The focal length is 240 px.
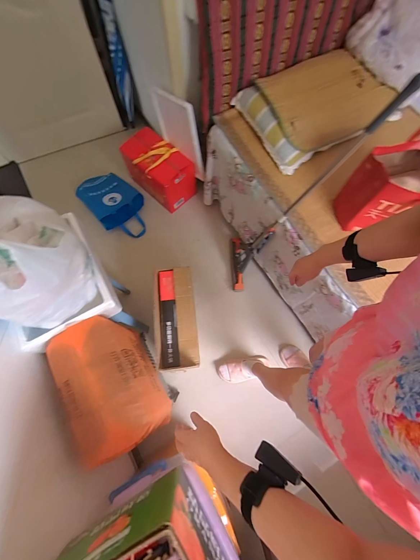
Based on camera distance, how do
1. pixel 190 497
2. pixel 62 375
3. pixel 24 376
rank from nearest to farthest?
pixel 190 497 < pixel 62 375 < pixel 24 376

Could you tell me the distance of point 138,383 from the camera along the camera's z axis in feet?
2.487

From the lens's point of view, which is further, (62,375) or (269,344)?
(269,344)

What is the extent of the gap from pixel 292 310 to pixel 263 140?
0.885 metres

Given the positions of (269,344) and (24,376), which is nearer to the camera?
(24,376)

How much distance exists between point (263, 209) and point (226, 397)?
96.8 cm

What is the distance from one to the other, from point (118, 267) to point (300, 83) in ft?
4.408

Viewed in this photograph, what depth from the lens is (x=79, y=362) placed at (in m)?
0.745

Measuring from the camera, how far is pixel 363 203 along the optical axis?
872mm

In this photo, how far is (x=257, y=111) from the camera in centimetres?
112.7

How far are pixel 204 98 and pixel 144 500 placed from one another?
4.903ft

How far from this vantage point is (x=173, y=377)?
124.0 centimetres

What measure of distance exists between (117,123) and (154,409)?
2.181 m

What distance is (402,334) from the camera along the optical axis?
13.02 inches

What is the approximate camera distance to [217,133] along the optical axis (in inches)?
48.35

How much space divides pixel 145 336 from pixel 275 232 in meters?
0.870

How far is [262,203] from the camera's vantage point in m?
1.082

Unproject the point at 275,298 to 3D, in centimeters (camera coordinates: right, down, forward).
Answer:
(38.2, 10.6, 141.6)

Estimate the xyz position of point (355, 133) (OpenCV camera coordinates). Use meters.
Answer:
(0.692, -0.699, 1.161)

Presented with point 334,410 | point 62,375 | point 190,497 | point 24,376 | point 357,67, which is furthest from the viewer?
point 357,67

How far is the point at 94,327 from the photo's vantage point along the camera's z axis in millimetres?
806

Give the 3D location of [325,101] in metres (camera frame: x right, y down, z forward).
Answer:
(0.533, -0.825, 1.125)

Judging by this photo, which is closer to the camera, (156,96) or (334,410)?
(334,410)
